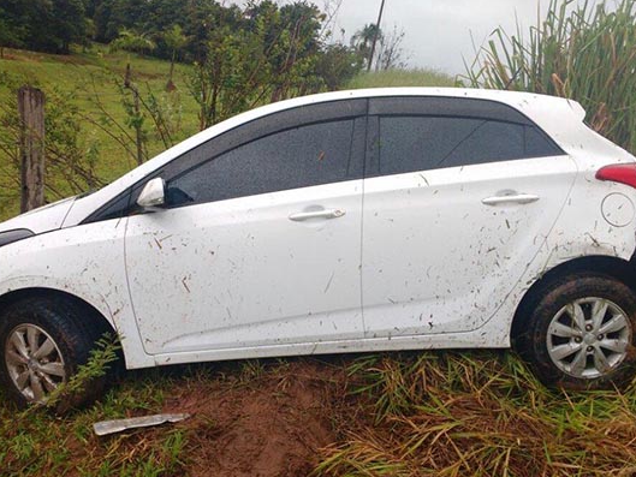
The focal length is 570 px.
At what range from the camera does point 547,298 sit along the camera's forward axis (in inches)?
110

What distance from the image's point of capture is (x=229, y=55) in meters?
5.18

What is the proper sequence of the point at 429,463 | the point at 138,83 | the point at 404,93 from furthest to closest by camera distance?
1. the point at 138,83
2. the point at 404,93
3. the point at 429,463

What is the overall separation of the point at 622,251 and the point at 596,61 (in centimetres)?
229

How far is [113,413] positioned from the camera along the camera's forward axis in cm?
292

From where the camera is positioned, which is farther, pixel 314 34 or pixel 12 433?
pixel 314 34

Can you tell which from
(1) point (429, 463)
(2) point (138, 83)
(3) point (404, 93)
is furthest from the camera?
(2) point (138, 83)

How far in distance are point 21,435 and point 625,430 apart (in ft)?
9.39

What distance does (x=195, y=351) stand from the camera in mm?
2928

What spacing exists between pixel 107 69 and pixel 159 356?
3.14 m

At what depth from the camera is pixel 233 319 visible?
9.42 feet

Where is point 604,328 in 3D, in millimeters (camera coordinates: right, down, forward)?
(1394, 439, 2796)

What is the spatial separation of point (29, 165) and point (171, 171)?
2335 mm

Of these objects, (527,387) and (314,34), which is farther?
(314,34)

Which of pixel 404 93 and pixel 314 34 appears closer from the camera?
pixel 404 93

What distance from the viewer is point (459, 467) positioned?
2408mm

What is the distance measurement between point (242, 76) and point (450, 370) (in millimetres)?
3546

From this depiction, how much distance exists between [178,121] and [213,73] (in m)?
0.56

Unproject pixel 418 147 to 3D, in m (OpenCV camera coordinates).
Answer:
(0.51, -0.46, 2.87)

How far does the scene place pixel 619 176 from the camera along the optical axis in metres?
2.73

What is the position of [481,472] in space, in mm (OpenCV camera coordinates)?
(671, 963, 2346)

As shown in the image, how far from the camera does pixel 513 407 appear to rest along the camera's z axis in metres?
2.74

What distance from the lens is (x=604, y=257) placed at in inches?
111
